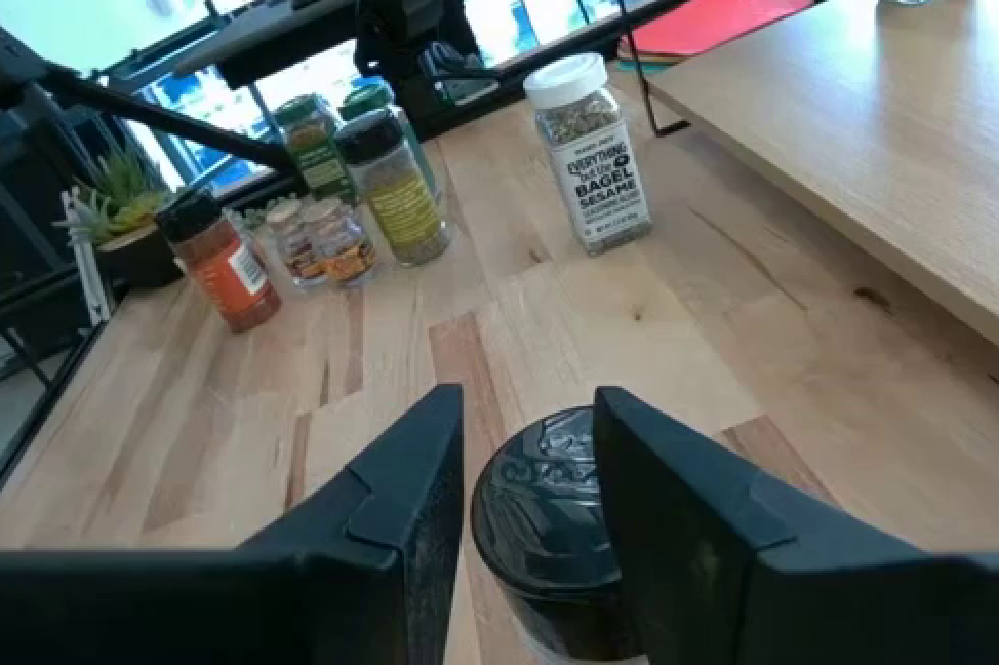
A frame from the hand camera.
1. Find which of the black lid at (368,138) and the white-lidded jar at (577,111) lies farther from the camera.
My answer is the black lid.
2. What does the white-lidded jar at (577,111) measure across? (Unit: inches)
Probably around 1.7 inches.
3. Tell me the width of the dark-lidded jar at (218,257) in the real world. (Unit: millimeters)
About 45 millimeters across.
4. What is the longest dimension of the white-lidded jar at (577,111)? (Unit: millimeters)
Looks like 111 millimeters.
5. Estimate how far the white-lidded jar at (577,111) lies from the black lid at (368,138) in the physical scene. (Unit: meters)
0.147 meters or so.
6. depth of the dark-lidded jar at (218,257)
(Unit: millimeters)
About 473 millimeters.
